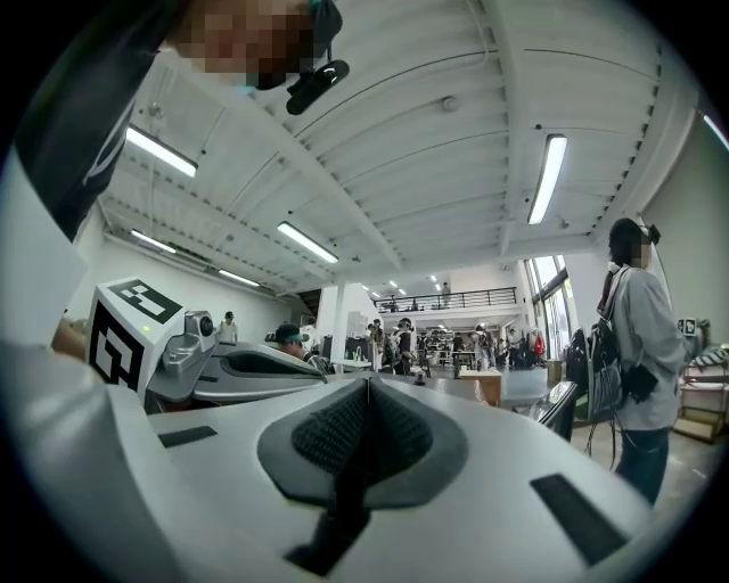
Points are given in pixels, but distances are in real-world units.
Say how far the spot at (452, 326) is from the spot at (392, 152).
about 5.20 m
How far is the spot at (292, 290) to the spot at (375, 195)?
about 3.81 m
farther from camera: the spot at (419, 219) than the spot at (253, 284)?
nope
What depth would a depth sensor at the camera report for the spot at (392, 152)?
about 1.55 m
